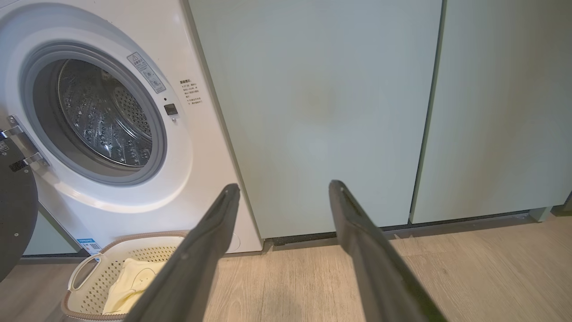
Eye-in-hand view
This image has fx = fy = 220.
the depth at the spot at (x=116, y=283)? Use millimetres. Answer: 551 millimetres
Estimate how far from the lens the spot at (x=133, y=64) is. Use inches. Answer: 16.2 inches
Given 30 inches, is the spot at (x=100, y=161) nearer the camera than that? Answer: yes
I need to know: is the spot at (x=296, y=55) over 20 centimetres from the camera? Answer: yes
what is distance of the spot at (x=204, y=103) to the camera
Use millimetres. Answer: 429 millimetres
